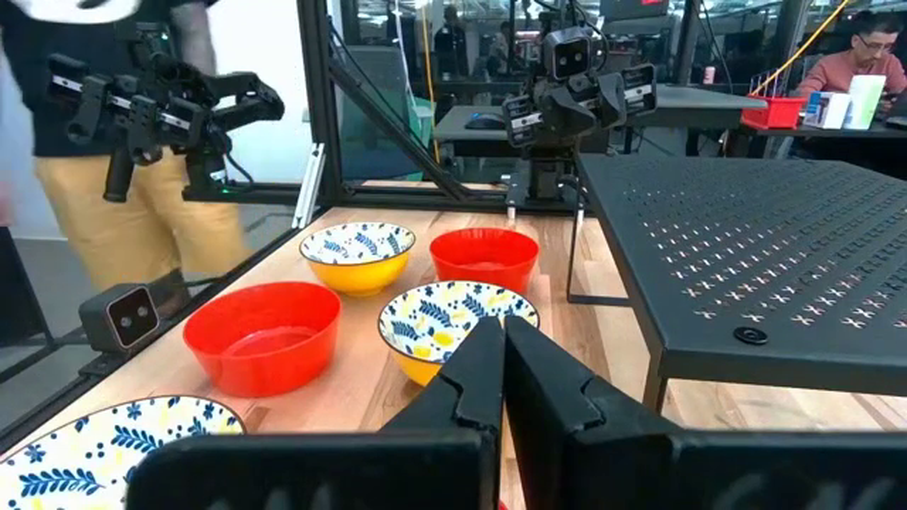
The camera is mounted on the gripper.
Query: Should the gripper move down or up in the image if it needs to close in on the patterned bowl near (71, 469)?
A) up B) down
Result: B
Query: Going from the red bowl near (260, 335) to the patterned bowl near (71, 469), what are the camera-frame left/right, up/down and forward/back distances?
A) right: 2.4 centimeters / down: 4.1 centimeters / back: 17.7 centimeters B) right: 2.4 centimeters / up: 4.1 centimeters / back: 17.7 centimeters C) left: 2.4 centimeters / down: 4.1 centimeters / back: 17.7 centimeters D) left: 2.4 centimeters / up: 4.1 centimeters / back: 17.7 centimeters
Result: C
